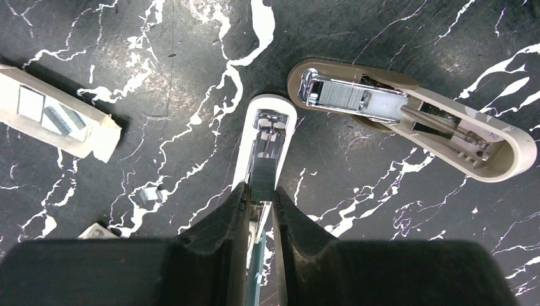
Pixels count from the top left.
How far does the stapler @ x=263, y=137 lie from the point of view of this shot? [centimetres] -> 15.7 cm.
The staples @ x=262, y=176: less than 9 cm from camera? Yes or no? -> No.
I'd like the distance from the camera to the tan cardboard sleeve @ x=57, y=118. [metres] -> 0.163 m.
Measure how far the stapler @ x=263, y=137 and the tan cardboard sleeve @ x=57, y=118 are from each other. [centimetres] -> 12.5 cm.
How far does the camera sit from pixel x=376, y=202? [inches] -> 8.2 in.
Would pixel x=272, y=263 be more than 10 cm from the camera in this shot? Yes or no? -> Yes.
